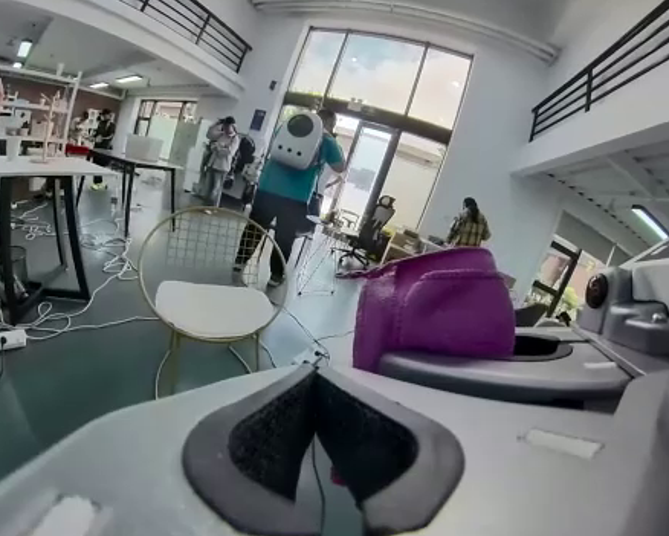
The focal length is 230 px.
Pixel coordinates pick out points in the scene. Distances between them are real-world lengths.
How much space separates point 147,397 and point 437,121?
5.022 m

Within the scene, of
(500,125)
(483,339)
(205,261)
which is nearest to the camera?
(483,339)

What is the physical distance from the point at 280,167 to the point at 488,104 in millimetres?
4047

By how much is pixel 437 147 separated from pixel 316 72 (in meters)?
2.902

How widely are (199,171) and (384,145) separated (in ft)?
12.459

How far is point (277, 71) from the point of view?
3759 millimetres

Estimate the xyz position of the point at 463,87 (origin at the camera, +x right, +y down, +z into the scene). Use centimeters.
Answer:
(244.4, -324.3, 328.0)

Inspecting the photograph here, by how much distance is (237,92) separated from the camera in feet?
12.895

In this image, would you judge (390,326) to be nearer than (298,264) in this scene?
Yes

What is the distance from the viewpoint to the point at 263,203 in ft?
5.610

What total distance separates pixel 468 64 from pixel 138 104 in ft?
24.908

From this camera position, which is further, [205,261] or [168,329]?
[205,261]

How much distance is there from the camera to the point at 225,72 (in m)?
3.296

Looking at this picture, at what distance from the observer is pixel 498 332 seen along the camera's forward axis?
0.111 meters

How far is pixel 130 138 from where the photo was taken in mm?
1487

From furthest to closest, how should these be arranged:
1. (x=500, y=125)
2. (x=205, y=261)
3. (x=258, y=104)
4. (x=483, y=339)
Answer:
(x=258, y=104)
(x=500, y=125)
(x=205, y=261)
(x=483, y=339)

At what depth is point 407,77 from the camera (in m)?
3.495

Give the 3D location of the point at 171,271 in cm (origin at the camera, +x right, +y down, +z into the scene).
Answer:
(-122.9, 3.6, 151.0)

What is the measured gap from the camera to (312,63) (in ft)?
12.583

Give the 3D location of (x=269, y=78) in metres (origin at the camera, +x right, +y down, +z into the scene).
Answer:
(-1.292, -3.970, 3.832)

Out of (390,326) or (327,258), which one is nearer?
(390,326)

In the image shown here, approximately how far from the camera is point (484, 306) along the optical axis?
11.7 centimetres

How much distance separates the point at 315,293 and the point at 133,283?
57.38 inches
